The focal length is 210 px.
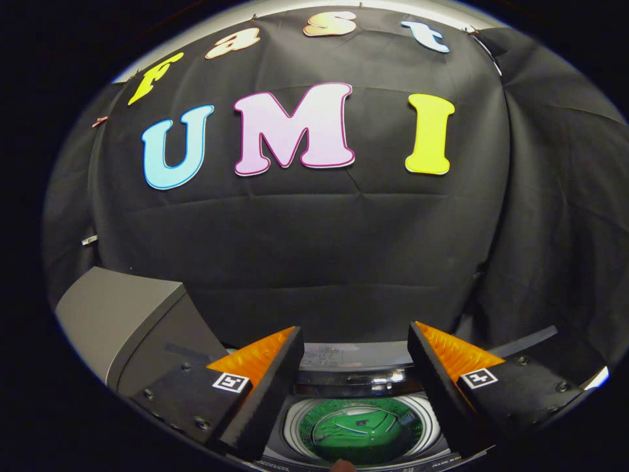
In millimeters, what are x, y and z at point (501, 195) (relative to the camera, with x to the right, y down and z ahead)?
(621, -172, 510)

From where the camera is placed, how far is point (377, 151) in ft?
1.721

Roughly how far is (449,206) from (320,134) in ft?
1.476

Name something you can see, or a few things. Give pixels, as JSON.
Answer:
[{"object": "green garment", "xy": [357, 429]}, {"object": "washing machine", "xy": [350, 377]}]

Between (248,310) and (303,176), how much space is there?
588 millimetres

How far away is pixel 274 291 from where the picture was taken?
0.714m

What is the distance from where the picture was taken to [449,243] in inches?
23.52

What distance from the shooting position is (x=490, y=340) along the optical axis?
1.731 ft

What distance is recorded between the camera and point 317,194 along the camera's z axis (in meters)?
0.584

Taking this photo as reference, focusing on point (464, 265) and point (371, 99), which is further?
point (464, 265)

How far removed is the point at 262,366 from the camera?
0.296 ft

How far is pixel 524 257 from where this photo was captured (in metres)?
0.434

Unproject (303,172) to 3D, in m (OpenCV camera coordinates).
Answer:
(-0.035, -0.199, 0.565)

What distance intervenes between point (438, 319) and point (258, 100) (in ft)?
3.670

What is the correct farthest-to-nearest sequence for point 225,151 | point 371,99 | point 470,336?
point 470,336 → point 225,151 → point 371,99

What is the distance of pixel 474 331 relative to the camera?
2.054 ft

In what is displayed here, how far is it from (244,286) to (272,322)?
20.4cm

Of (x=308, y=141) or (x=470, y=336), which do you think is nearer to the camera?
(x=308, y=141)
